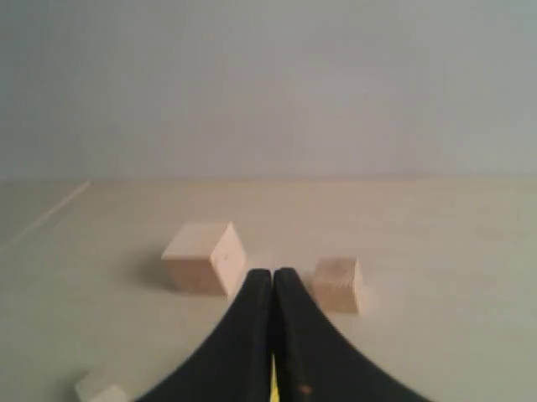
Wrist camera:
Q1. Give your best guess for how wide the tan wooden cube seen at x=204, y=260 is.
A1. Roughly 0.126 m.

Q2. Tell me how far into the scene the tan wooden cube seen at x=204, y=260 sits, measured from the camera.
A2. Roughly 0.539 m.

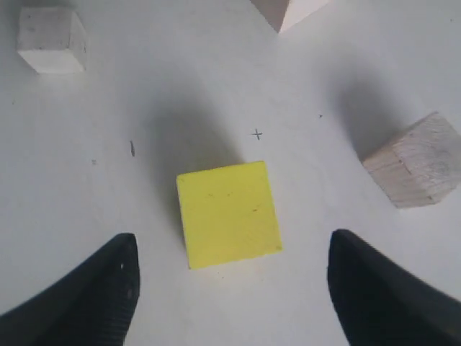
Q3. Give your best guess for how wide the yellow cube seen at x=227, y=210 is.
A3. Roughly 0.059 m.

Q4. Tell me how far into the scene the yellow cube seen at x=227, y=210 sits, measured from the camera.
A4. Roughly 0.228 m.

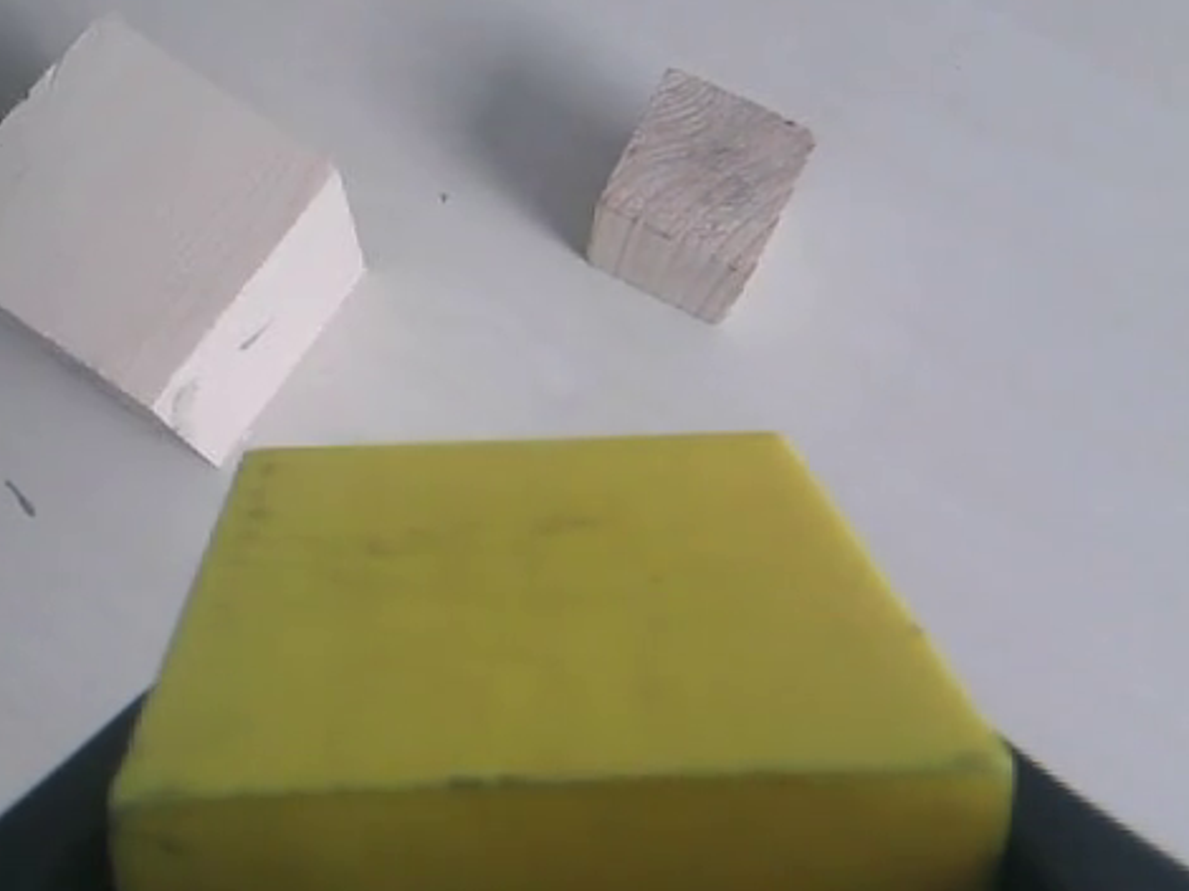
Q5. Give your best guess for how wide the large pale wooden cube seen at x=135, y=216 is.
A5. Roughly 0.107 m.

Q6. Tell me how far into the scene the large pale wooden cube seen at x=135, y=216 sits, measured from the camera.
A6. Roughly 0.324 m.

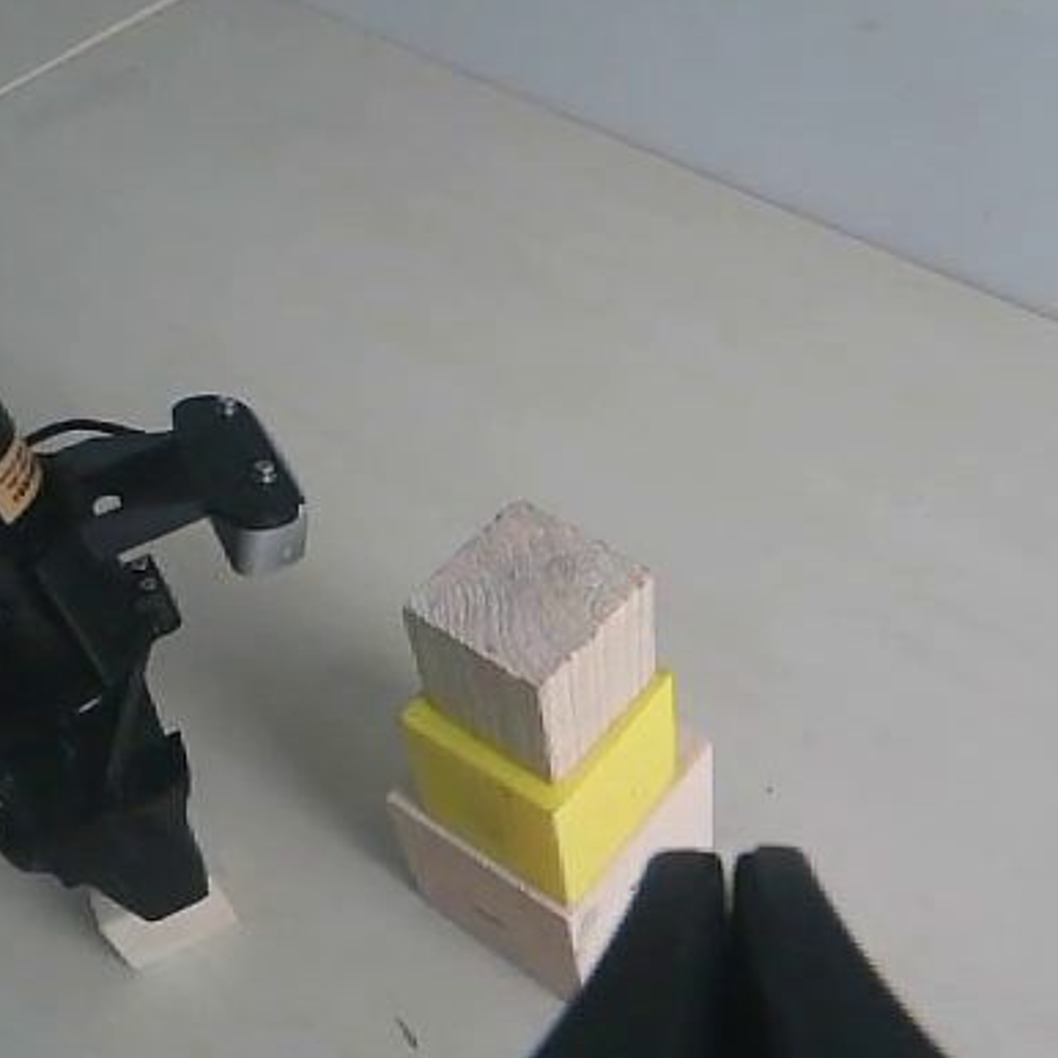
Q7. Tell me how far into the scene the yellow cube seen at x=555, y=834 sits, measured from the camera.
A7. Roughly 0.394 m.

